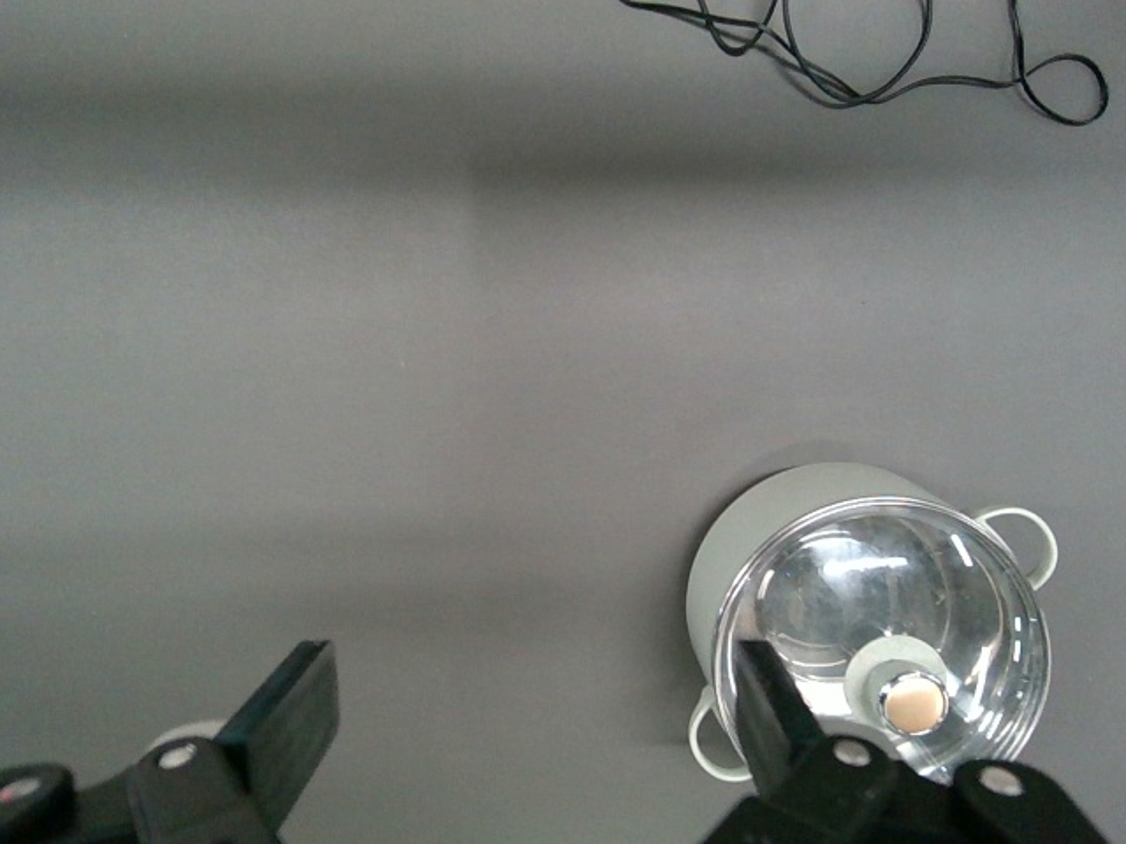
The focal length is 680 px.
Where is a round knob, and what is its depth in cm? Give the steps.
Position in the image: (912, 698)
Edge pixels: (880, 703), (947, 703)
Apparent span = 947 − 880 = 67 px
Real span ≈ 4.1 cm
Depth = focal length × real span / apparent span = 680 × 4.1 / 67 = 41.6 cm
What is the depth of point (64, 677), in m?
0.638
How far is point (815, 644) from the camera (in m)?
0.574
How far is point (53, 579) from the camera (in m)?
0.627
